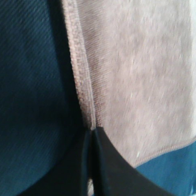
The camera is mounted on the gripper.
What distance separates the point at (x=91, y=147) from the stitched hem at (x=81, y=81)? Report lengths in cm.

4.6 cm

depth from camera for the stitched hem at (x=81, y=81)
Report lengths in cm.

13.2 cm

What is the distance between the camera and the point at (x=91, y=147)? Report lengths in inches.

4.1 in

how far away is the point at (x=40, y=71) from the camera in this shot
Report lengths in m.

0.119 m

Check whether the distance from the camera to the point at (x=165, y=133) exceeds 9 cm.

yes

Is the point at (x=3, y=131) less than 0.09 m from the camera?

no

